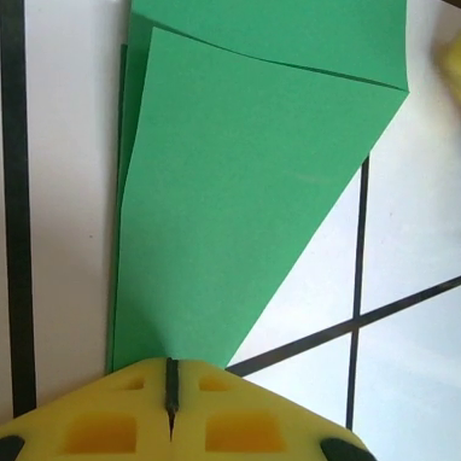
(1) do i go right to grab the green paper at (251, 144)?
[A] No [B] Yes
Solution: [B]
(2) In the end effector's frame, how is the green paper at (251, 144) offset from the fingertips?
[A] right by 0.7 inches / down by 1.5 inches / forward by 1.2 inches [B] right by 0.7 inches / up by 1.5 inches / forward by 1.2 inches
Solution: [B]
